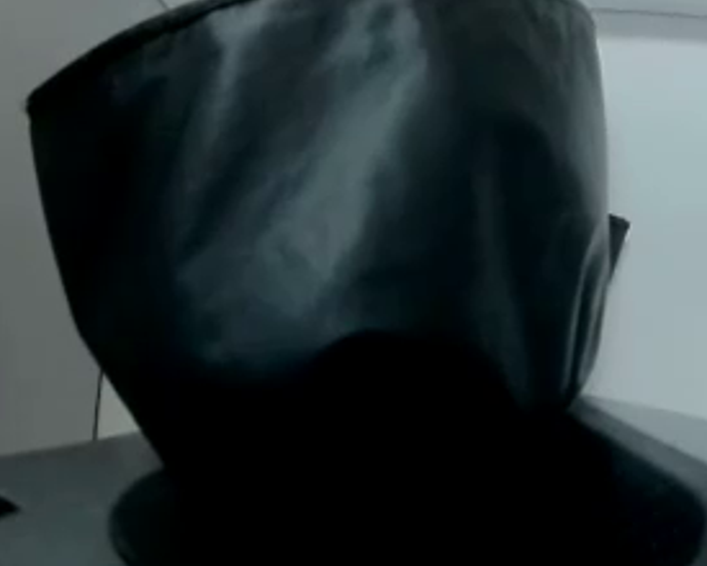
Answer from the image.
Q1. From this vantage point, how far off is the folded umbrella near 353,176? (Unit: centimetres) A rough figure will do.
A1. 7 cm

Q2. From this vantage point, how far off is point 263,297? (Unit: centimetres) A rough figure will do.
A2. 8 cm

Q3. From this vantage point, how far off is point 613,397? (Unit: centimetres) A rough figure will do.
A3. 10 cm

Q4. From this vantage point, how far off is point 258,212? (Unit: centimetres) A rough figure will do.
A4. 7 cm

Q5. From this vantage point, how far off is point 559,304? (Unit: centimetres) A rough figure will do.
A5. 9 cm

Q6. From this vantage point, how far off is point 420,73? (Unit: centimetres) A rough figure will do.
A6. 7 cm

